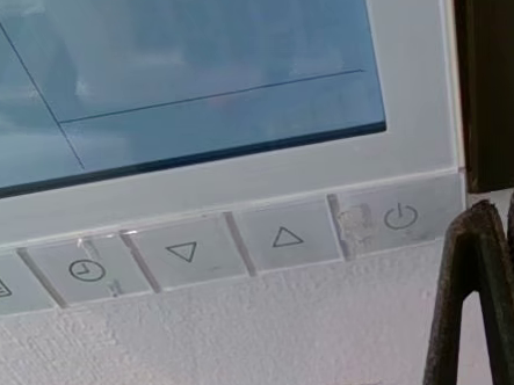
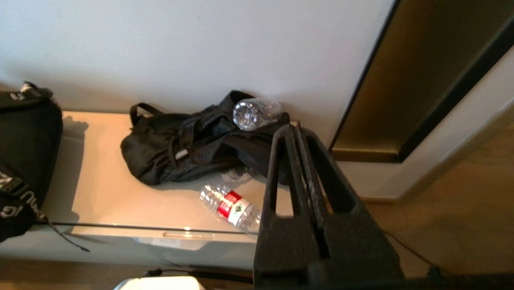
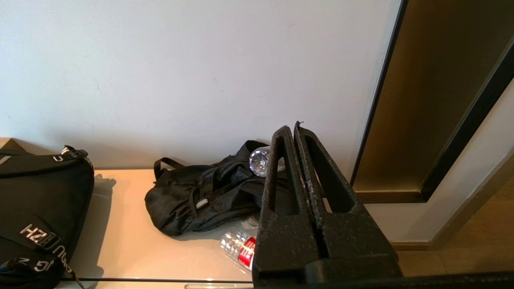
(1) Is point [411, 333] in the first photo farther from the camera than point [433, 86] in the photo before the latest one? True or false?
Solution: false
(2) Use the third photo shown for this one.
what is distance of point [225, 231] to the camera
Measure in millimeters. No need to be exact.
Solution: 709mm
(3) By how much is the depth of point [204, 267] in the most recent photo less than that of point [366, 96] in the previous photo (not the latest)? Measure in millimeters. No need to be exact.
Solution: 151mm
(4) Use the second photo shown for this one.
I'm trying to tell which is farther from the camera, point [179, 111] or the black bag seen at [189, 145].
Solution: point [179, 111]
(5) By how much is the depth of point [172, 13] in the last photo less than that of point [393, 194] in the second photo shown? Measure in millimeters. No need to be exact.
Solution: 1175mm
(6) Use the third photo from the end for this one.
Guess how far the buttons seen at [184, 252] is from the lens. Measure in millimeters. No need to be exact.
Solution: 122mm
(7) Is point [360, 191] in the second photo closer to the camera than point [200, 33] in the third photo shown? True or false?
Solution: false
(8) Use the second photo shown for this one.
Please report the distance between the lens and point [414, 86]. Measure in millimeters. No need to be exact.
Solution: 798mm
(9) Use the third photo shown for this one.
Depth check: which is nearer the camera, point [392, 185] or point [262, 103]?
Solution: point [262, 103]
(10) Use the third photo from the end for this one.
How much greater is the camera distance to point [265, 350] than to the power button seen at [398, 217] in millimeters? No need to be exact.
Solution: 51mm
